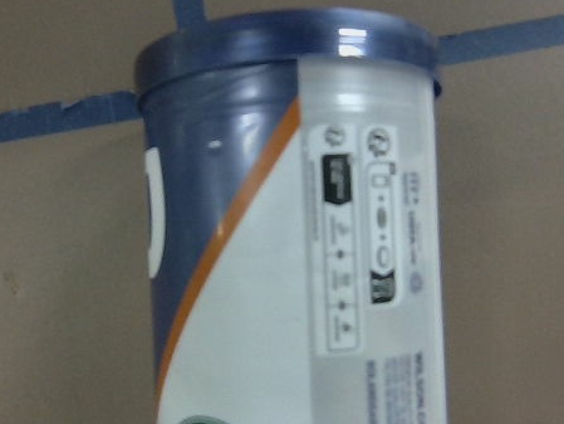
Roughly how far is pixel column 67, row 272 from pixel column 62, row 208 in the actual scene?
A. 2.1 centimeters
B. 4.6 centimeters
A. 2.1 centimeters
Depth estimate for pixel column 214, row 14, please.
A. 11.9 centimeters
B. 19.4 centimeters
B. 19.4 centimeters
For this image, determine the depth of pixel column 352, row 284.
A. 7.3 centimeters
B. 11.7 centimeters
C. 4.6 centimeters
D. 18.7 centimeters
B. 11.7 centimeters
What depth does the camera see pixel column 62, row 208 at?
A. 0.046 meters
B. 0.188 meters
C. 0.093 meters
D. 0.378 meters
B. 0.188 meters
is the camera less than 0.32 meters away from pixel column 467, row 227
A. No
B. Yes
B. Yes
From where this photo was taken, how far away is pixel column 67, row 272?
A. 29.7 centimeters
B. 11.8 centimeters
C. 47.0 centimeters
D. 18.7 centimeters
D. 18.7 centimeters
